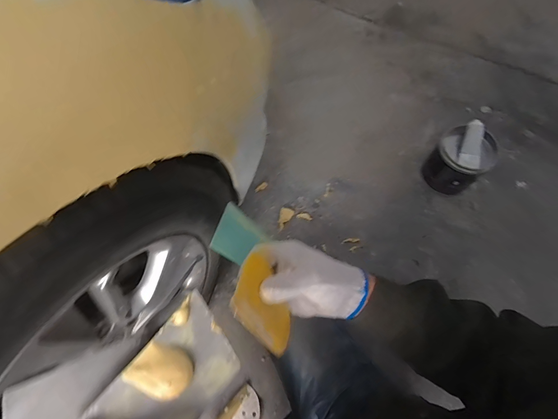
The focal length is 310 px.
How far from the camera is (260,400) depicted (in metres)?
0.775

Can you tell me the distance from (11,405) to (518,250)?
1.118 meters

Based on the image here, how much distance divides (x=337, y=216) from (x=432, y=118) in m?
0.474

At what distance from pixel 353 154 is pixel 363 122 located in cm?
11.1

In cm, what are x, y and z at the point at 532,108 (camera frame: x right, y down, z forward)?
(87.7, -34.9, 108.5)

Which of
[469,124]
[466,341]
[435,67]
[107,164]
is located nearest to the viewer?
[107,164]

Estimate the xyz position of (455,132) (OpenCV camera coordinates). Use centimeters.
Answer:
(49.0, -21.5, 86.9)

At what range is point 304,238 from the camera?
907mm

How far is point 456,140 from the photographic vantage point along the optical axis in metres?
0.872

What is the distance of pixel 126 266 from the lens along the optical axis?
0.527 m

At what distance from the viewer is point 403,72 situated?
3.686 ft

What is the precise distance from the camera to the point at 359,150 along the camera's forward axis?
1047 mm

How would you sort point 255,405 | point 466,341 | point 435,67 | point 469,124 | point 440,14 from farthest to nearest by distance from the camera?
1. point 440,14
2. point 435,67
3. point 469,124
4. point 255,405
5. point 466,341

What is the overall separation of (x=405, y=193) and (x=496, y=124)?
43.1 centimetres

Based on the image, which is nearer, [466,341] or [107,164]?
[107,164]

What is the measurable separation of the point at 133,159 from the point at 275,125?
0.767 m

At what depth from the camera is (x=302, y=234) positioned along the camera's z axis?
2.983ft

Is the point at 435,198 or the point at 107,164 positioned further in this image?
the point at 435,198

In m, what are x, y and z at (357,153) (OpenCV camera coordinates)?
(0.265, -0.187, 1.050)

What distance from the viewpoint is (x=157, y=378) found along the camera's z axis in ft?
0.794

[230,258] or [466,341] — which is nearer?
[466,341]

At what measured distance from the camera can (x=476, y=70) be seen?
108.5 cm

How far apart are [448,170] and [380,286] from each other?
0.629m
